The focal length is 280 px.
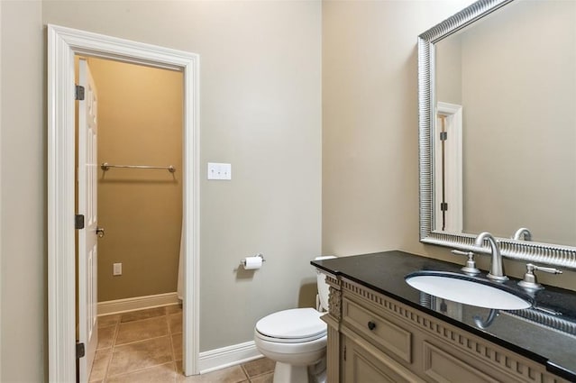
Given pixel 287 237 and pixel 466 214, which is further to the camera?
pixel 287 237

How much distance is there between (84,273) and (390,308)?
5.46ft

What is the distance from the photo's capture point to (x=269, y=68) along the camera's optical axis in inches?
78.5

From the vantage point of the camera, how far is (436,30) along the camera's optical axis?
129 cm

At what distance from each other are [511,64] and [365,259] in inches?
37.8

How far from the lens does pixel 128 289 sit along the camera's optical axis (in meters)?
2.70

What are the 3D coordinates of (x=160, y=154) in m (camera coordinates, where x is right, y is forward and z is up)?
(-1.29, 2.83, 0.37)

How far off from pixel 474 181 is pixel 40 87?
2.10 meters

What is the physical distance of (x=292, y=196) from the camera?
2.08 meters

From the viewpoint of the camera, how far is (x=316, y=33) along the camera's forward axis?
2.16m

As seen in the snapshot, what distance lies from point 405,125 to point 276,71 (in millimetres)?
1028

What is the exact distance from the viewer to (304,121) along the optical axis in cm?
211

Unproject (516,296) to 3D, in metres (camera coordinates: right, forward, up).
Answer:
(0.73, 0.89, -0.34)

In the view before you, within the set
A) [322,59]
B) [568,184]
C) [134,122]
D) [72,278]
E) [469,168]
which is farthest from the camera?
[134,122]

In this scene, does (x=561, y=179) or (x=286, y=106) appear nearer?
(x=561, y=179)

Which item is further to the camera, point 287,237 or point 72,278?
point 287,237

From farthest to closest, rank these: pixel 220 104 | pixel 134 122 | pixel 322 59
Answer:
pixel 134 122, pixel 322 59, pixel 220 104

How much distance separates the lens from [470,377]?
661mm

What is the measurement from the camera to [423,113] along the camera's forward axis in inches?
53.4

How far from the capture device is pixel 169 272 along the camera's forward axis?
9.41 ft

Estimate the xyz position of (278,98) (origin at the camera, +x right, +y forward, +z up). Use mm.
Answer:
(-64, 2022, 672)

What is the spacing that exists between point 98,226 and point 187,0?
2037 millimetres

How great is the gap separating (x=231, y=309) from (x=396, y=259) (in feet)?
3.80
